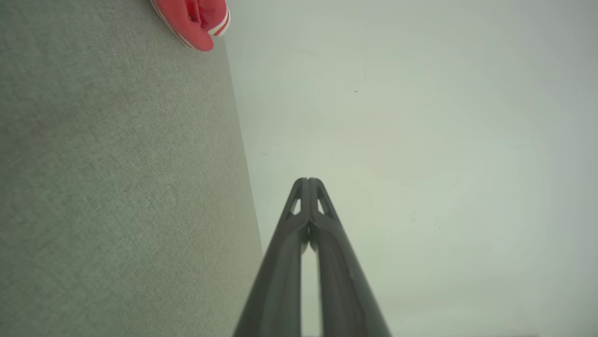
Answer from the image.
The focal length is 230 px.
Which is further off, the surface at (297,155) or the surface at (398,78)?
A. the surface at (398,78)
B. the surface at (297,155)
B.
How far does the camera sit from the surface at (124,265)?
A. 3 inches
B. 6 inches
B.
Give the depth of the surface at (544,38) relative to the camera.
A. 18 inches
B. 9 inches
A.
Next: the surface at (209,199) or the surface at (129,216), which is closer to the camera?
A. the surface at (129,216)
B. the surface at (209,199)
A.
